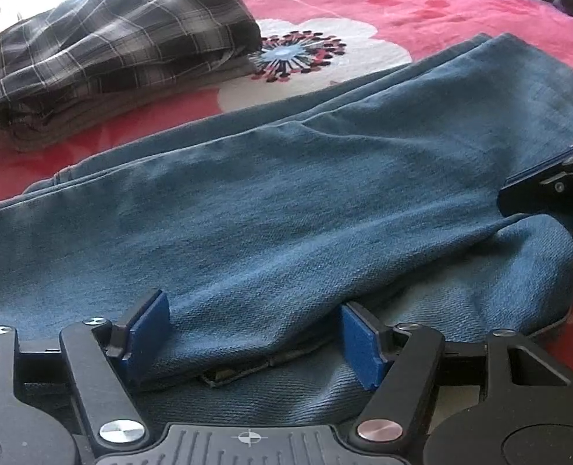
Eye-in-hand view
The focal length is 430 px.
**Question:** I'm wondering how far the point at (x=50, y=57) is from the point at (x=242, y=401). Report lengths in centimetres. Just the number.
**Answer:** 32.7

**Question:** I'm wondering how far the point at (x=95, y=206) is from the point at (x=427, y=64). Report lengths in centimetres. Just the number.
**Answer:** 25.9

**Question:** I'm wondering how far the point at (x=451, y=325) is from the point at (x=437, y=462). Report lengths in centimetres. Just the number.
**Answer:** 10.1

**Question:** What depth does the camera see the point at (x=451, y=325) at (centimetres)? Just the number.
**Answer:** 14.9

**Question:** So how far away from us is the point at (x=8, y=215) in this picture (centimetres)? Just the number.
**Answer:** 18.1

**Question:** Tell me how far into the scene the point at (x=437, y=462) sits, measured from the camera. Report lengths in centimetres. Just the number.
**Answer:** 5.5

